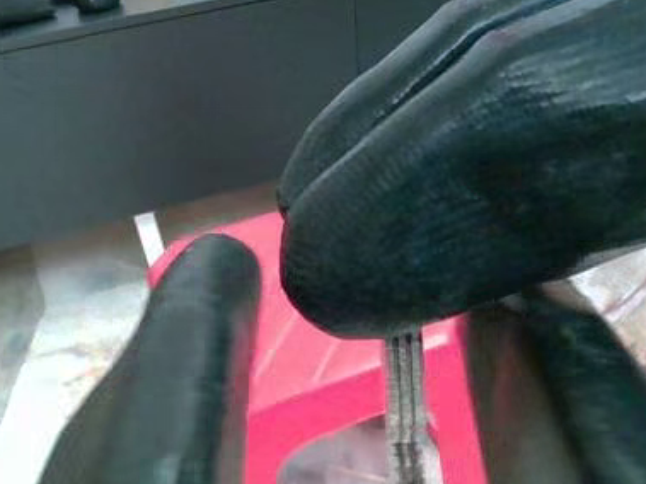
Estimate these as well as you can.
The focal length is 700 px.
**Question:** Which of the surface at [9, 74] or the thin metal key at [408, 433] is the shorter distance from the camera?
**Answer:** The thin metal key at [408, 433]

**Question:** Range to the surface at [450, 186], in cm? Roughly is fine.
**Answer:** Approx. 6 centimetres

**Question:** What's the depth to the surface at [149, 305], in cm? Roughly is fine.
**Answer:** Approx. 9 centimetres

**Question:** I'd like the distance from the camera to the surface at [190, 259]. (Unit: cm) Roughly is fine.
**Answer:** Approx. 10 centimetres

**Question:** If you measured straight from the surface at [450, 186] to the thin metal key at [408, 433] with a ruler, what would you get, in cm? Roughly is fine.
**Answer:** Approx. 5 centimetres

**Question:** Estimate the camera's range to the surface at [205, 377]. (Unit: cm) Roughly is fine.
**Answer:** Approx. 7 centimetres

